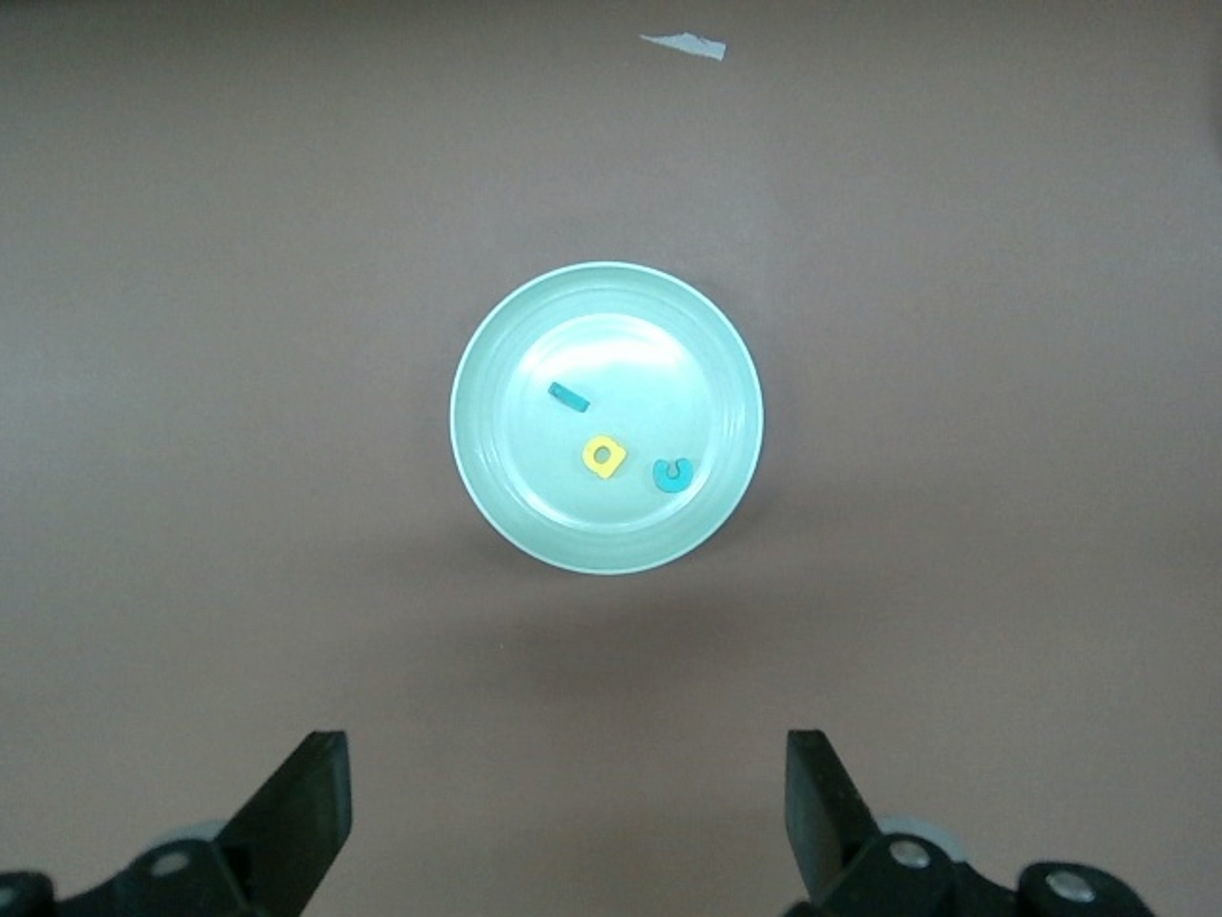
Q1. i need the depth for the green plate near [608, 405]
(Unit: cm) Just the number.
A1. 48.6

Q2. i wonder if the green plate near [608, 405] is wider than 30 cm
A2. No

